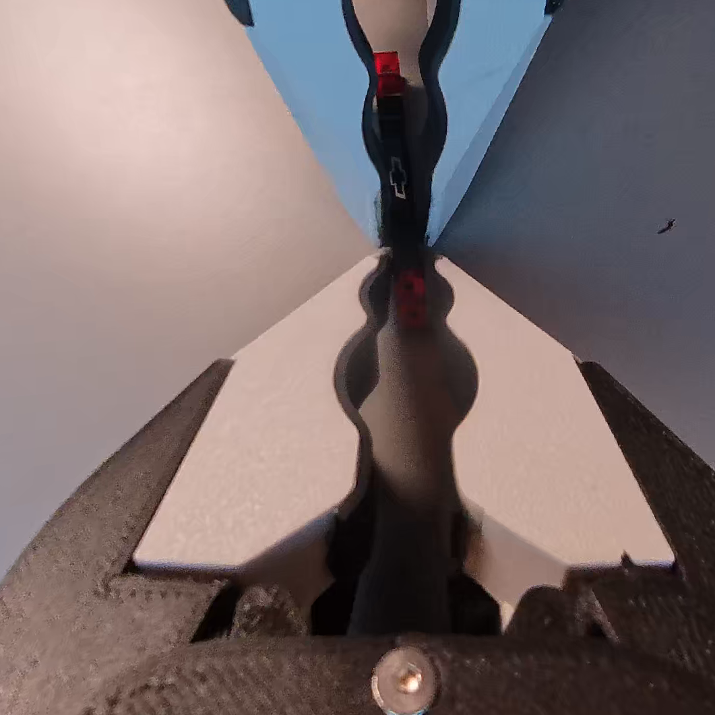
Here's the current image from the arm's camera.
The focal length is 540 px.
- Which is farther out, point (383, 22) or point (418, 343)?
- point (383, 22)
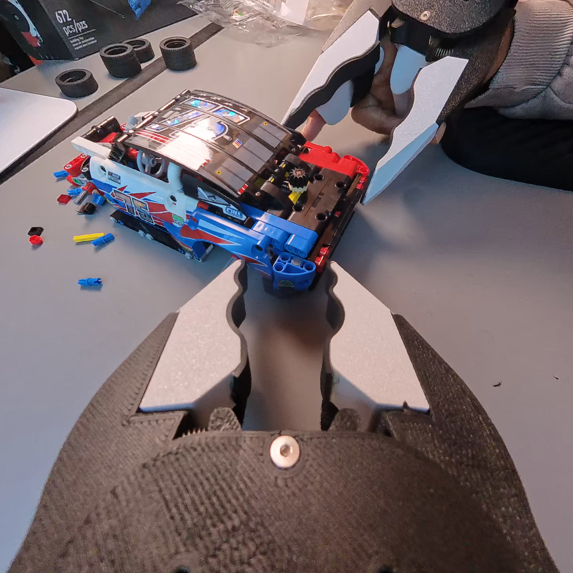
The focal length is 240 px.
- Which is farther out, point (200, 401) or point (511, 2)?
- point (511, 2)
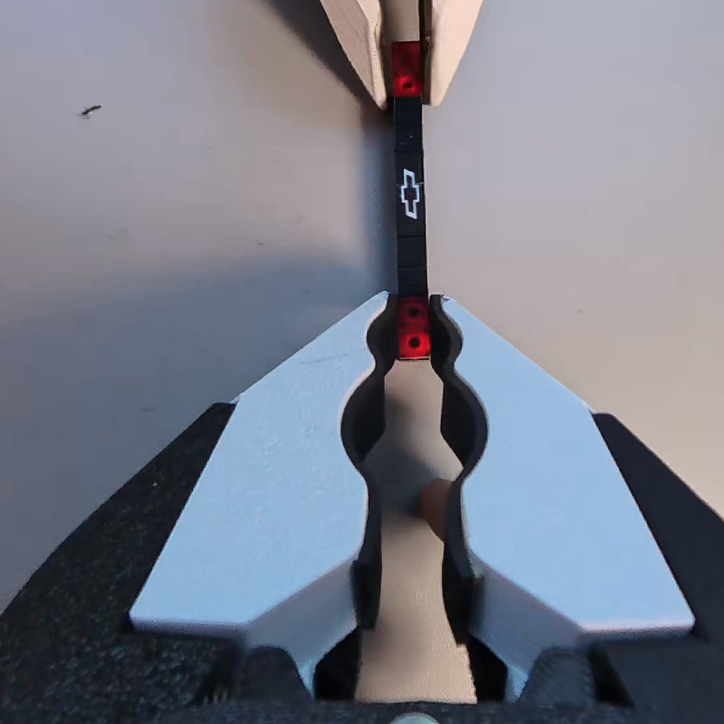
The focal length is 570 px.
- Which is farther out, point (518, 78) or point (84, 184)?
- point (518, 78)
